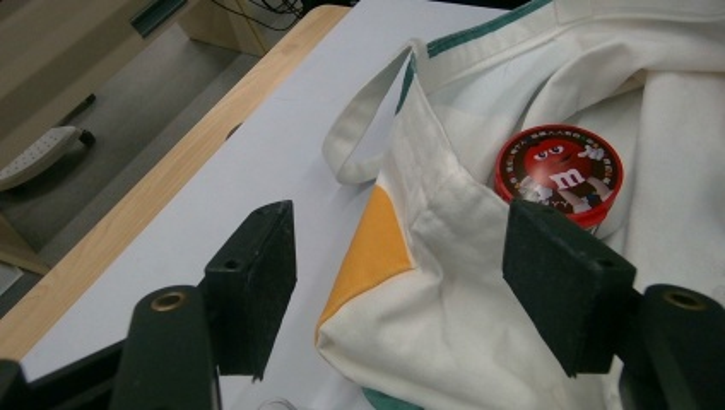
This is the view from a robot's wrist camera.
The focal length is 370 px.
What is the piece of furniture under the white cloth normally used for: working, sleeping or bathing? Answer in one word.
Working
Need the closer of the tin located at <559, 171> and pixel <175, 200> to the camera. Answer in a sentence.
When the tin located at <559, 171> and pixel <175, 200> are compared by distance to the camera, the closer is the tin located at <559, 171>.
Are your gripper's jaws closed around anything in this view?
No, the jaws are open with nothing held between them.
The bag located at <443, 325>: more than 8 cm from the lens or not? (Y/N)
Y
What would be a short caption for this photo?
Open gripper above cloth and a round container
